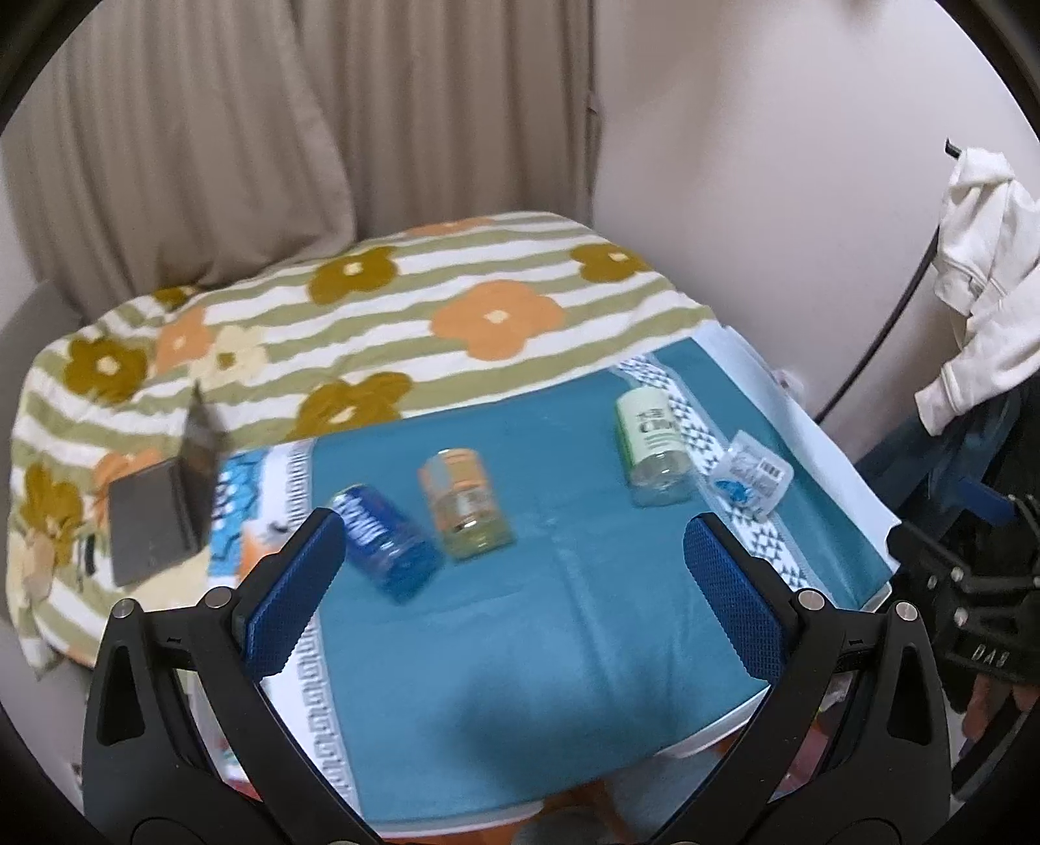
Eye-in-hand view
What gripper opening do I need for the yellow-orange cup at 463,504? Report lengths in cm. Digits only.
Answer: 5.5
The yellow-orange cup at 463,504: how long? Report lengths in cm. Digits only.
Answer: 9.8
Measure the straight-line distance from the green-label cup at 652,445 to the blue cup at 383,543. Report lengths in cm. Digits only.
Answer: 24.6
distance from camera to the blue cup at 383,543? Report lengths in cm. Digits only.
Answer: 28.4
